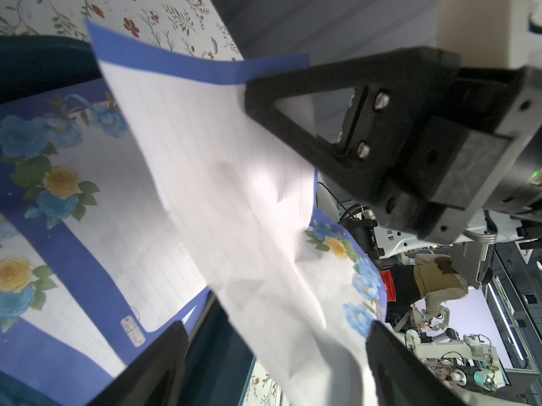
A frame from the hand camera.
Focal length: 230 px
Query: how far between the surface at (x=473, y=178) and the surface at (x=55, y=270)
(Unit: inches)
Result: 8.6 in
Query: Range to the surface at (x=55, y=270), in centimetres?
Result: 14.0 cm
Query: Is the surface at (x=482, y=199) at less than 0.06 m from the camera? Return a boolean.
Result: false
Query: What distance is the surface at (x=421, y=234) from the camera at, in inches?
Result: 3.9 in
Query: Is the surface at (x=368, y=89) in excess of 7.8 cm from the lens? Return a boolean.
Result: true
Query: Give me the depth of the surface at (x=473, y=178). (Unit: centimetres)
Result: 8.3 cm
